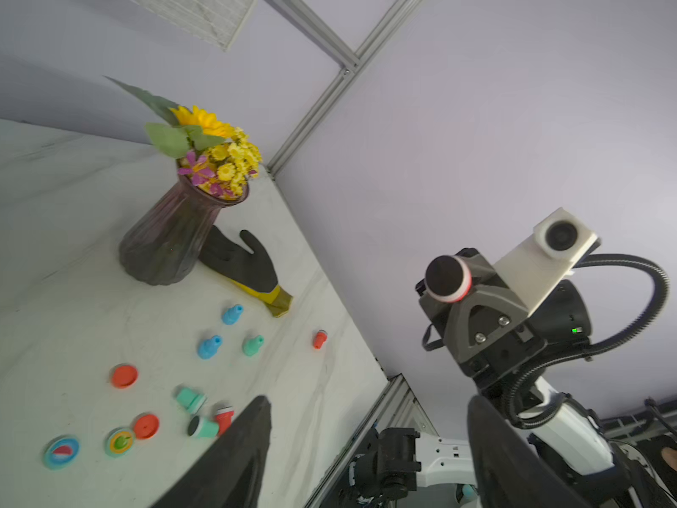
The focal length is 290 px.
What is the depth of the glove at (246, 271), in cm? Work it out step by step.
Real size ≈ 9.8 cm
Opposite edges: (237, 285), (264, 249)
Apparent size = sqrt((264 - 237)^2 + (285 - 249)^2) = 45 px
Distance = focal length * real size / apparent size = 290 * 9.8 / 45 = 63.2 cm
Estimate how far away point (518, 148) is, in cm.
64.2
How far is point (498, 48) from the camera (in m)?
0.634
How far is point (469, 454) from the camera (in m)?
0.470
